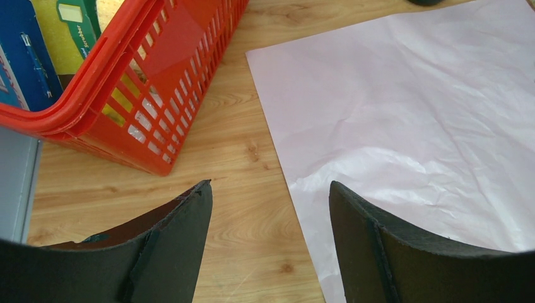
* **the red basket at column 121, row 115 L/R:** Left.
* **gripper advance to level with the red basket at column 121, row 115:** 9 cm.
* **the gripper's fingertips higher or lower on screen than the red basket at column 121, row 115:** Lower.
